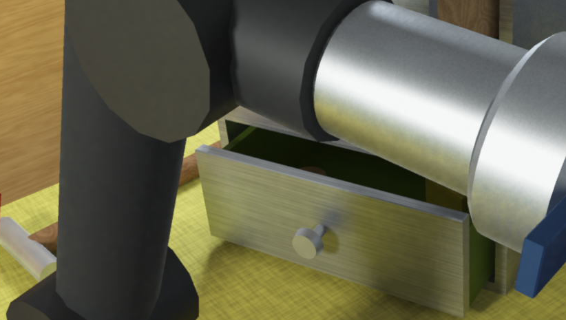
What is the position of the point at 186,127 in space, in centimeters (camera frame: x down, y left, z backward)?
(-1.2, 3.5, -32.9)

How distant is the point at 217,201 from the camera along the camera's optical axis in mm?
833

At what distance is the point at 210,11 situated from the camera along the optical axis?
30.4cm

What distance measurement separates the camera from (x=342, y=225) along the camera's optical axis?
754mm

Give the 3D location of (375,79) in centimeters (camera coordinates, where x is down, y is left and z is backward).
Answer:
(-2.5, -2.9, -28.2)

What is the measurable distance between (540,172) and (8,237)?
28.57 inches

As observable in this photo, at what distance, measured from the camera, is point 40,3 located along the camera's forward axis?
1.05 meters

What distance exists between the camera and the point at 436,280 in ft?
2.38

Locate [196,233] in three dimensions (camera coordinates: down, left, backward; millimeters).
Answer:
(74, 86, -892)

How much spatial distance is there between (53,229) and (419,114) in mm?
671

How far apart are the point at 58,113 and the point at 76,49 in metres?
0.79

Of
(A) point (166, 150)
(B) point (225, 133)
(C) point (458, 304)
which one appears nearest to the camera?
(A) point (166, 150)

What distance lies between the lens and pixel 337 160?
3.131 feet

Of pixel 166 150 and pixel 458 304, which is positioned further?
pixel 458 304

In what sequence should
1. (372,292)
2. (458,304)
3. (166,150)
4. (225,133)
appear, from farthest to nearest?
(225,133)
(372,292)
(458,304)
(166,150)

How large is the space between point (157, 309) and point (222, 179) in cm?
31.5

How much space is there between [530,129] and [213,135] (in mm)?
825

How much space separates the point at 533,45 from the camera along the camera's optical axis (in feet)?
2.23

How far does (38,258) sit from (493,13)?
1.554 ft

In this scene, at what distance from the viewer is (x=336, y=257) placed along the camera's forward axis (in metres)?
0.78

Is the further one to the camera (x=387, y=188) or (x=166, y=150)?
(x=387, y=188)

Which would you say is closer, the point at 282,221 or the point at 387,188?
the point at 282,221

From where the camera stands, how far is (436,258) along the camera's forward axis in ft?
2.34
